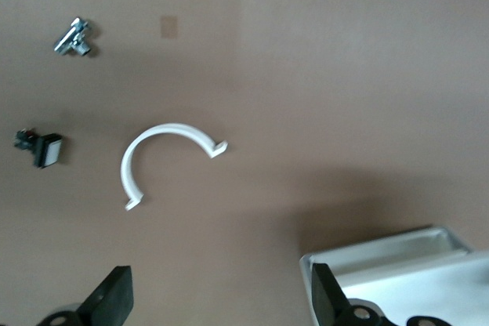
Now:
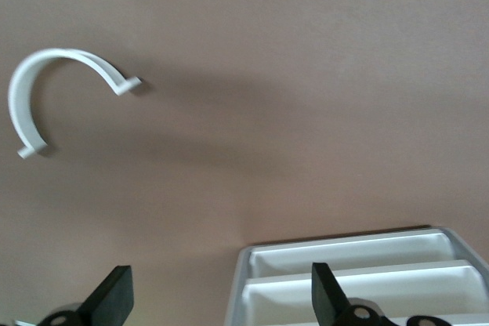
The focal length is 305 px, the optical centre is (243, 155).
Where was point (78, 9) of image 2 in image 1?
[180, 95]
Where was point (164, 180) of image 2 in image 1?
[242, 214]
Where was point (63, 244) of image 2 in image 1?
[153, 271]
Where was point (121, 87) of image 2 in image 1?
[214, 150]
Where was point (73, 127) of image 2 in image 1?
[168, 181]
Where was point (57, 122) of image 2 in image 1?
[155, 178]
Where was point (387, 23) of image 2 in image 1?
[404, 96]
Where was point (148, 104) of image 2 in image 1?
[232, 160]
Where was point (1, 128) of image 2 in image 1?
[106, 186]
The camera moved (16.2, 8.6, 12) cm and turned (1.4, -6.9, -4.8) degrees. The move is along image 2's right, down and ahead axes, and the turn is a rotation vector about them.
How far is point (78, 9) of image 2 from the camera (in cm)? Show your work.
Same point in image 1: (180, 95)
Lens distortion: small
With the camera's turn undone = (180, 95) rotated by (-1.4, 6.9, 4.8) degrees = (222, 100)
Disparity in x = 222 - 78 = 144 px
Pixels from centre = 222 - 243 = -21 px
Depth = (focal length * move right - pixels from centre * move ahead) / disparity = (305 * 16.2 - (-21) * 12) / 144 = (4941 - (-252)) / 144 = 5193 / 144 = 36.1 cm
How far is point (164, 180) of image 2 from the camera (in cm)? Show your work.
Same point in image 1: (242, 214)
Lens distortion: small
With the camera's turn undone = (242, 214) rotated by (-1.4, 6.9, 4.8) degrees = (274, 223)
Disparity in x = 274 - 164 = 110 px
Pixels from centre = 274 - 243 = 31 px
Depth = (focal length * move right - pixels from centre * move ahead) / disparity = (305 * 16.2 - 31 * 12) / 110 = (4941 - 372) / 110 = 4569 / 110 = 41.5 cm
